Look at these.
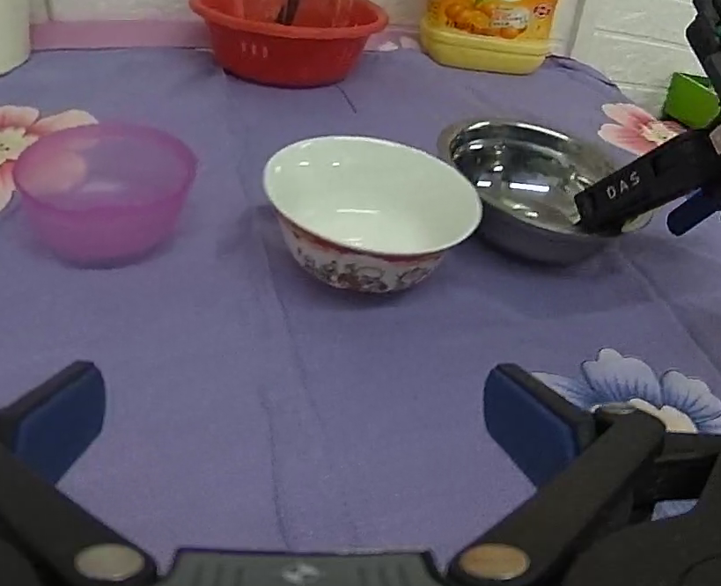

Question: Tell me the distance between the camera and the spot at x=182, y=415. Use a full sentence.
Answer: The z-distance from the camera to the spot at x=182, y=415 is 26.6 cm.

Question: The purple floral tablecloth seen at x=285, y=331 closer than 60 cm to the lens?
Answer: yes

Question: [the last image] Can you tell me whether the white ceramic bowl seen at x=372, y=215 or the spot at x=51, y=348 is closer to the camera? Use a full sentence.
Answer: Between the white ceramic bowl seen at x=372, y=215 and the spot at x=51, y=348, the one more in the foreground is the spot at x=51, y=348.

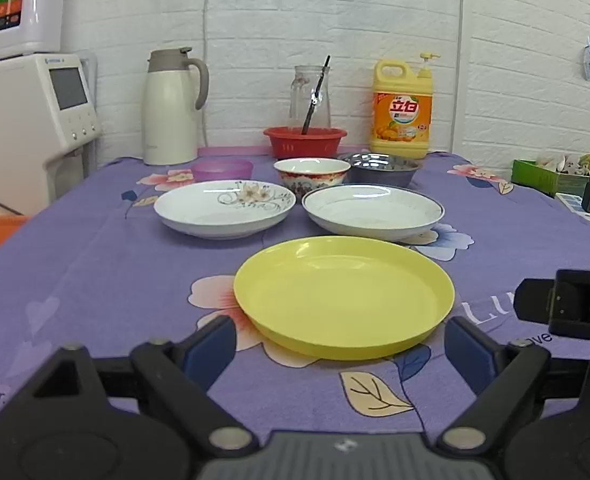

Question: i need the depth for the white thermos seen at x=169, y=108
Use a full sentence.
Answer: The range from the camera to the white thermos seen at x=169, y=108 is 80.0 cm.

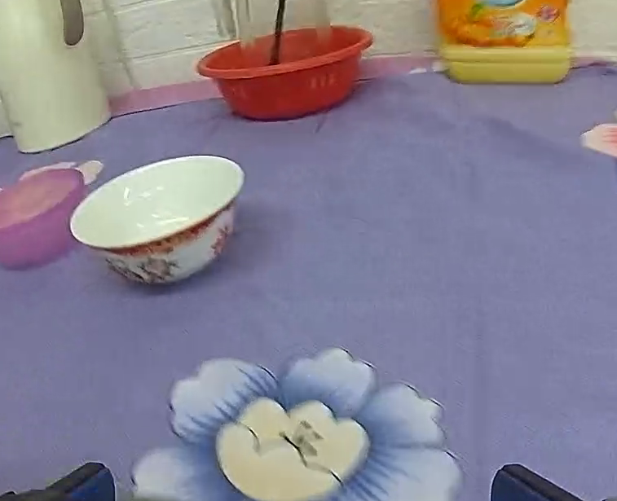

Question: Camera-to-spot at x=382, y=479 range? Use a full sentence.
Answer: The estimated depth of the spot at x=382, y=479 from the camera is 23.1 cm.

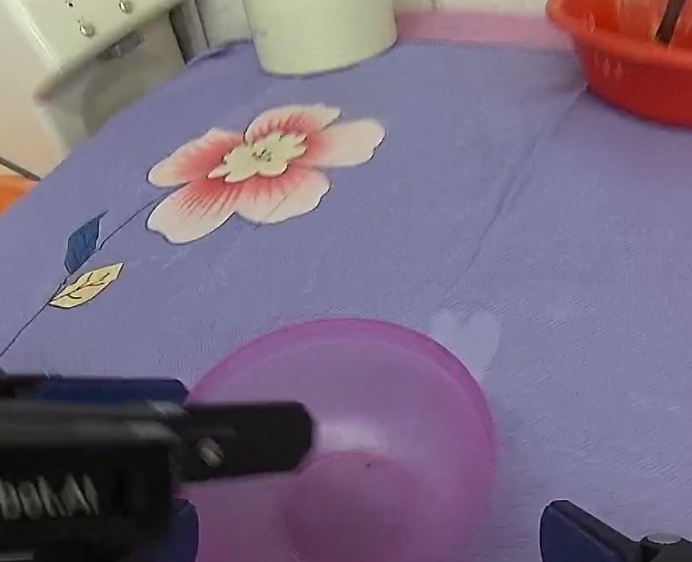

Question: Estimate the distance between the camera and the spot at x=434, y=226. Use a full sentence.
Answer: The camera depth at the spot at x=434, y=226 is 31.5 cm.

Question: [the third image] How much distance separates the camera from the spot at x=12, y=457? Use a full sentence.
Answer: The spot at x=12, y=457 appears at a camera distance of 27.1 cm.

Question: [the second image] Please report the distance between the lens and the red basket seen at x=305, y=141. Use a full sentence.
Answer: Along the camera's viewing axis, the red basket seen at x=305, y=141 is 80.4 cm out.

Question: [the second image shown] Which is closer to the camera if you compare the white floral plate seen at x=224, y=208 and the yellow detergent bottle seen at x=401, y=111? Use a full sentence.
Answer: Looking at the white floral plate seen at x=224, y=208 and the yellow detergent bottle seen at x=401, y=111, what sits nearer the lens is the white floral plate.

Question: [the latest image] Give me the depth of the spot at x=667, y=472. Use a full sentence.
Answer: The camera is separated from the spot at x=667, y=472 by 18.7 cm.

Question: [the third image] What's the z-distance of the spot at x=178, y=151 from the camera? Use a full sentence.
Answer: The spot at x=178, y=151 sits 58.5 cm from the camera.

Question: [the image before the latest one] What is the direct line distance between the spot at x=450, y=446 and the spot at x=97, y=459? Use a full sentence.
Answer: The distance separating the spot at x=450, y=446 and the spot at x=97, y=459 is roughly 16.2 cm.

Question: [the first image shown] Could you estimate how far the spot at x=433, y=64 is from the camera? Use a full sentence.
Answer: Along the camera's viewing axis, the spot at x=433, y=64 is 66.7 cm out.

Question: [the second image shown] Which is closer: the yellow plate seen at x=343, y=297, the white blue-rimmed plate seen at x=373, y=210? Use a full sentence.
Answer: Of the two, the yellow plate seen at x=343, y=297 and the white blue-rimmed plate seen at x=373, y=210, the one nearest the camera is the yellow plate.

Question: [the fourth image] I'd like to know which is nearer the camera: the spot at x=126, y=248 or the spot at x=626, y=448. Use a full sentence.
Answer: Of the spot at x=126, y=248 and the spot at x=626, y=448, the shallower in depth is the spot at x=626, y=448.

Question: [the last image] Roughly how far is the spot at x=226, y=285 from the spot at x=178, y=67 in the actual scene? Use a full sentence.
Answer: From the spot at x=226, y=285 to the spot at x=178, y=67 it is 53.4 cm.

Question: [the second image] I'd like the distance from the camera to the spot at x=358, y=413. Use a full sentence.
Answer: By my estimate, the spot at x=358, y=413 is 21.4 cm from the camera.

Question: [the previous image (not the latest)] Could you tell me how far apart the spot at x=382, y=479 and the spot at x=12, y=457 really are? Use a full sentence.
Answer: The direct distance between the spot at x=382, y=479 and the spot at x=12, y=457 works out to 18.6 cm.

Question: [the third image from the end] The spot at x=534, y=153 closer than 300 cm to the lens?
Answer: yes

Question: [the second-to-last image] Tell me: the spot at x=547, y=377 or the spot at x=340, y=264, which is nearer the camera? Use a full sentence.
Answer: When the spot at x=547, y=377 and the spot at x=340, y=264 are compared by distance to the camera, the closer is the spot at x=547, y=377.

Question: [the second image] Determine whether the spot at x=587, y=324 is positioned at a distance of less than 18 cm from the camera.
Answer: yes

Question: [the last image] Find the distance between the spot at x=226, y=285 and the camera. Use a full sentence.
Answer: Seen from the camera, the spot at x=226, y=285 lies at a depth of 31.3 cm.

